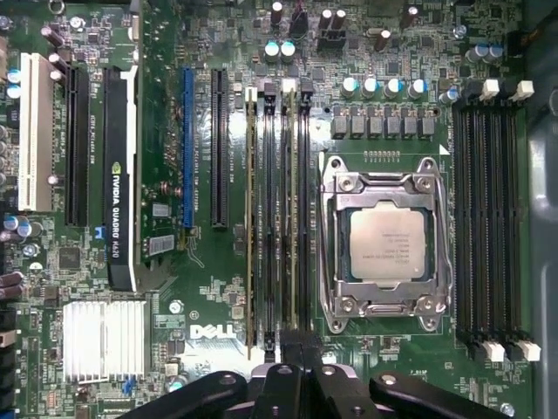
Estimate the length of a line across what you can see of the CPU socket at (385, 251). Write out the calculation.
Actual size ~ 8.3 cm
Opposite edges: (385, 173), (385, 316)
Size in the image = 316 - 173 = 143 px
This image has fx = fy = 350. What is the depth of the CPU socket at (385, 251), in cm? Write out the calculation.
Distance from the camera = focal length * actual size / size in the image = 350 * 8.3 / 143 = 20.3 cm
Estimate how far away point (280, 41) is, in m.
0.206
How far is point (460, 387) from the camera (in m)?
0.203
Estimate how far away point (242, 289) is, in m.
0.201
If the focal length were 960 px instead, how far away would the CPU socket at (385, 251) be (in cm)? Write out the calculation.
Distance from the camera = focal length * actual size / size in the image = 960 * 8.3 / 143 = 55.7 cm
